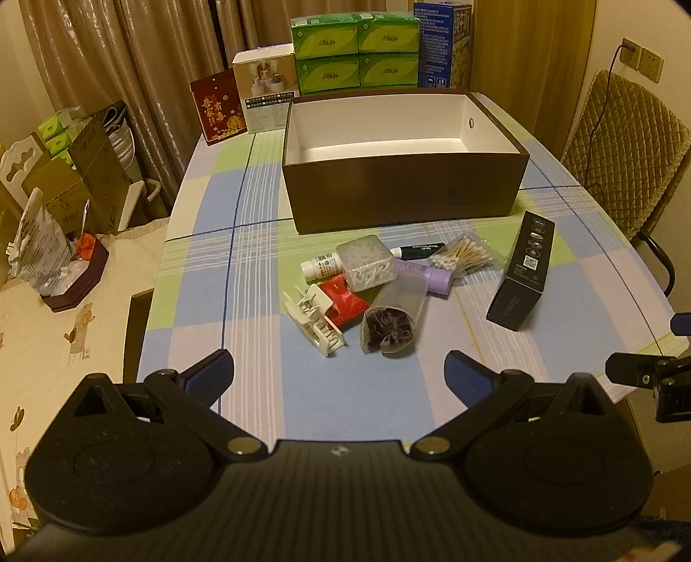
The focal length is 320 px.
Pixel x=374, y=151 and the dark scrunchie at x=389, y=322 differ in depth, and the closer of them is the dark scrunchie at x=389, y=322.
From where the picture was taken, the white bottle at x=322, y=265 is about 15.5 inches away.
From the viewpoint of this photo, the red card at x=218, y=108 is 23.9 inches away.
